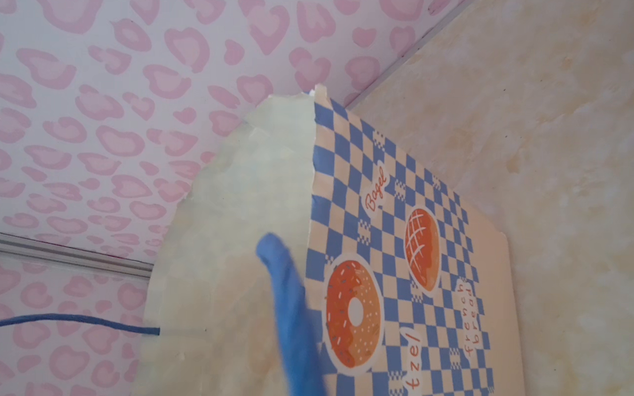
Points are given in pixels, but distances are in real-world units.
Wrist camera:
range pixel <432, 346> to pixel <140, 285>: 971 millimeters.
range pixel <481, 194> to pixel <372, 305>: 283 millimeters.
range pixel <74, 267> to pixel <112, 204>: 245 millimeters.
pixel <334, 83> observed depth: 596 millimeters.
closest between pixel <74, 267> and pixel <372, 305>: Pixel <372, 305>.
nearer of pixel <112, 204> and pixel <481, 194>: Pixel <481, 194>.
